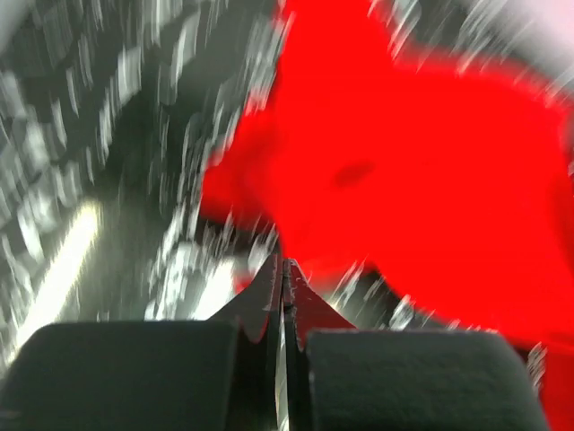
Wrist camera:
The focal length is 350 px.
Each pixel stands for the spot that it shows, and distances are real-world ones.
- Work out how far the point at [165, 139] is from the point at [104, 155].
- 0.062m
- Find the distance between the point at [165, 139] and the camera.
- 0.370m
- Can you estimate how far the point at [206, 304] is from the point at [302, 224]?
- 0.137m
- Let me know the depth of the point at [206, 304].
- 0.381m
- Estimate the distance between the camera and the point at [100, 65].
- 0.349m
